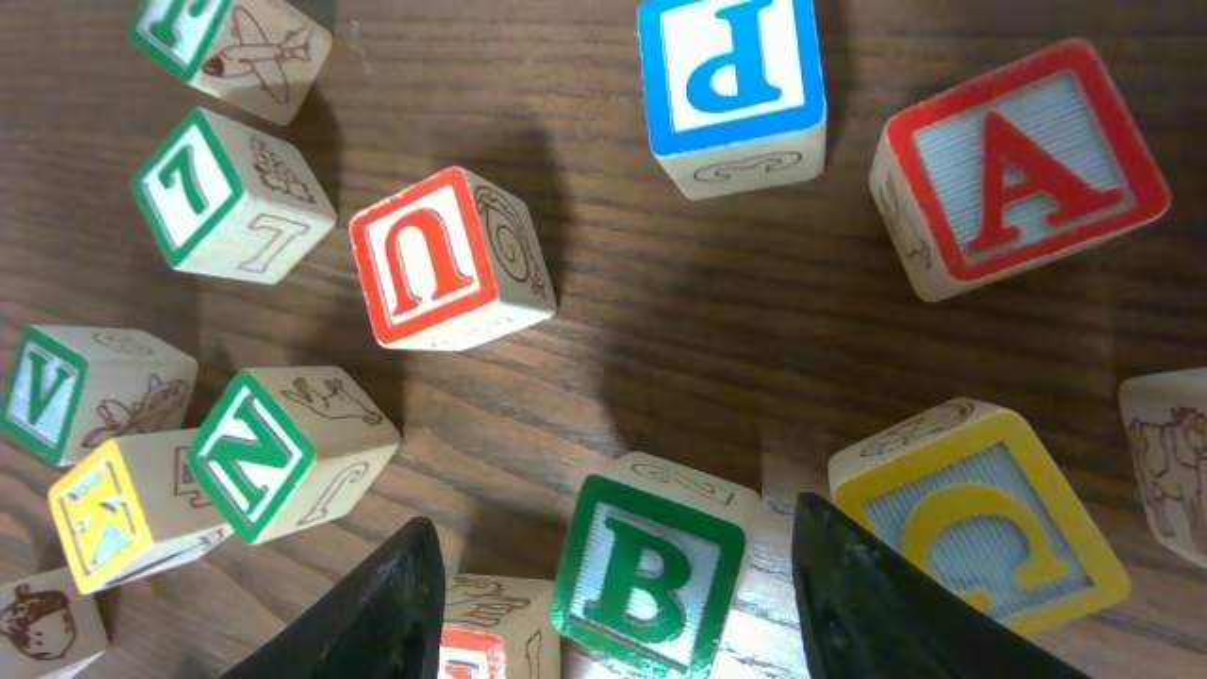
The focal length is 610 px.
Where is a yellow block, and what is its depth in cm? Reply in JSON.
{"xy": [95, 498], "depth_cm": 15.3}
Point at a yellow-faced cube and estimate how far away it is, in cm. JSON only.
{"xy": [140, 525], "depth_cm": 14.7}
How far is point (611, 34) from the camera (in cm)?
14.5
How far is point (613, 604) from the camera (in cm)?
10.8
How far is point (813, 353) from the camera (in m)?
0.127
